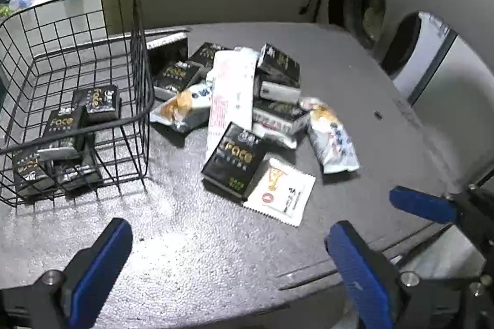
Input: Is the white snack pack at pixel [279, 195]'s width bigger than 3 cm?
Output: Yes
Input: What's the distance from my viewpoint to the white snack pack at pixel [279, 195]?
Output: Approx. 27.4 cm
